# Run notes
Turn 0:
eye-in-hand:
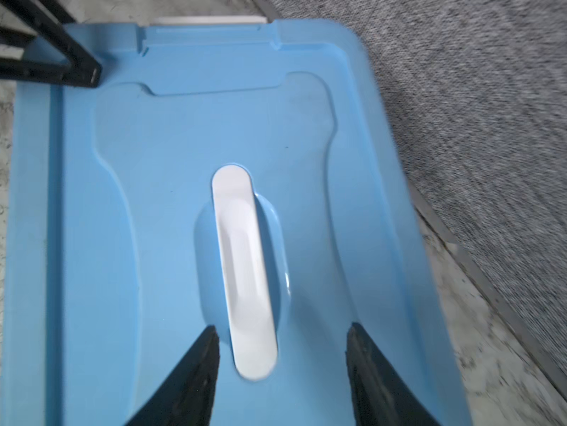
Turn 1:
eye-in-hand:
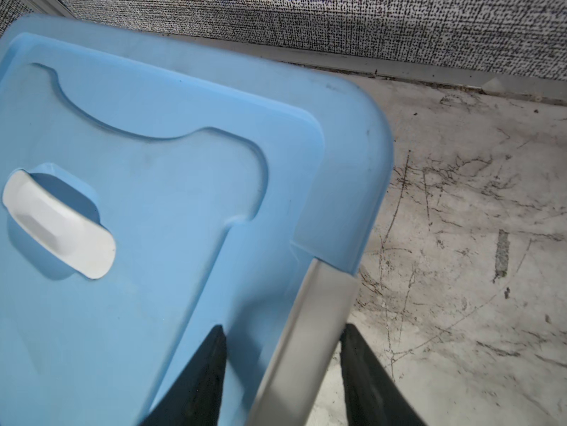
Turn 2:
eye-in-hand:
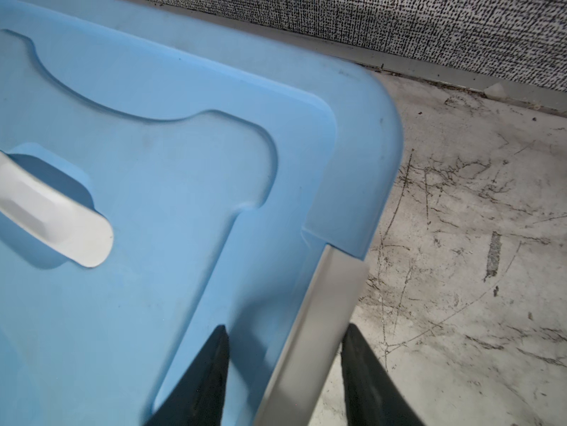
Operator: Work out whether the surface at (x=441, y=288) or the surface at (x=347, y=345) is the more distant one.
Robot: surface at (x=441, y=288)
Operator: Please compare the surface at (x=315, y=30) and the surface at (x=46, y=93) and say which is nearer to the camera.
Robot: surface at (x=46, y=93)
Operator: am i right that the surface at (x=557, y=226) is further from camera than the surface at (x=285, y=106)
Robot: yes
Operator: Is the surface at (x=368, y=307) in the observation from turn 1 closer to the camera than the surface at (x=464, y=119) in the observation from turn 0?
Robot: yes
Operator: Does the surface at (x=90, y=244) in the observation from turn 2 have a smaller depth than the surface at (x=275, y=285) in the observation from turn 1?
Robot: no
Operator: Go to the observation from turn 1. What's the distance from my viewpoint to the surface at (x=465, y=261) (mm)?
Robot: 229
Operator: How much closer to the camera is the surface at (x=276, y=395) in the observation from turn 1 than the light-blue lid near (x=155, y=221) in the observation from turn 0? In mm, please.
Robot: 53
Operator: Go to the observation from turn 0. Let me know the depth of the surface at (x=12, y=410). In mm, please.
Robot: 106
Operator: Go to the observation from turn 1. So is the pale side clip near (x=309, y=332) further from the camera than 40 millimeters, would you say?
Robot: yes
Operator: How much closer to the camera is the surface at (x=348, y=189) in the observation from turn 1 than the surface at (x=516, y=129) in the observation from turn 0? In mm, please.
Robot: 168
